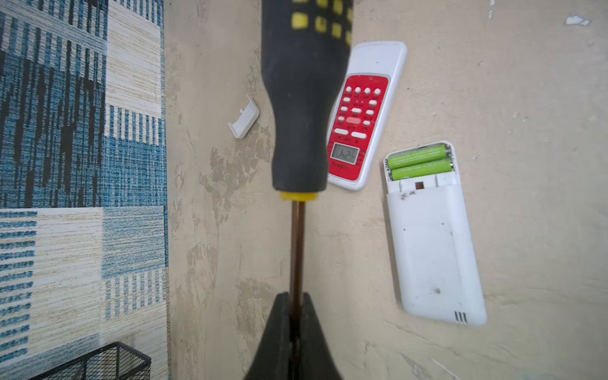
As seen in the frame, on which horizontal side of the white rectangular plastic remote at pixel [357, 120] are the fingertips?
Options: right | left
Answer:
left
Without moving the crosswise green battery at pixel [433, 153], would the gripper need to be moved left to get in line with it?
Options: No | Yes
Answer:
No
